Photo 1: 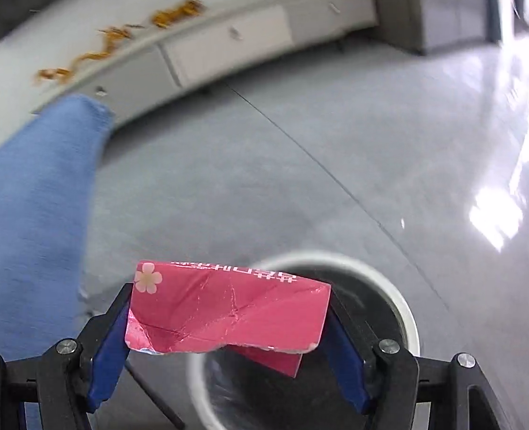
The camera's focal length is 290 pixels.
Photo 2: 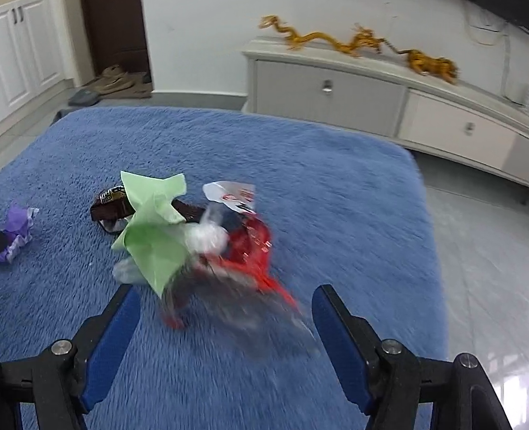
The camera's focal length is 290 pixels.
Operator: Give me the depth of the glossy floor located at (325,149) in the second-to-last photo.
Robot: 89.3 cm.
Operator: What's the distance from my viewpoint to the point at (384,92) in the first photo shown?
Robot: 105.6 cm.
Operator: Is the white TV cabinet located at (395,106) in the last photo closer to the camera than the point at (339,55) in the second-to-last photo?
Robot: Yes.
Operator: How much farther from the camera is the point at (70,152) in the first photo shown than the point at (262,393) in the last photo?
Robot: 13.1 cm.
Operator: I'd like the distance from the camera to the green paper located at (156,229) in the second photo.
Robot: 18.3 cm.
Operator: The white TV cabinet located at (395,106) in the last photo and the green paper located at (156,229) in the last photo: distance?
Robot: 107.7 cm.
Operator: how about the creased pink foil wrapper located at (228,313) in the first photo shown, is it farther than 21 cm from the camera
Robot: No.
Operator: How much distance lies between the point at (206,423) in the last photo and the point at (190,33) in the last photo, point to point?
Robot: 147.5 cm.
